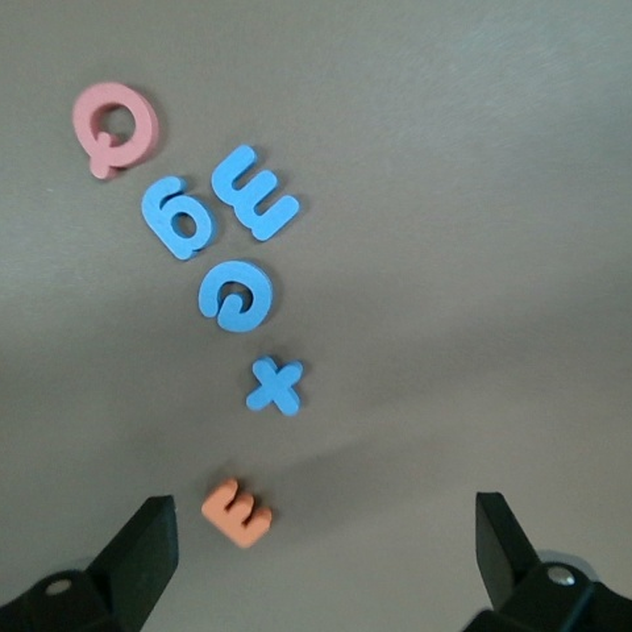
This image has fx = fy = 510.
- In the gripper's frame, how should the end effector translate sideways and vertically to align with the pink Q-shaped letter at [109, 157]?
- 9.3 cm left, 12.0 cm up
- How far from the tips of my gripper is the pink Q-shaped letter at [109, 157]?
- 16.4 cm
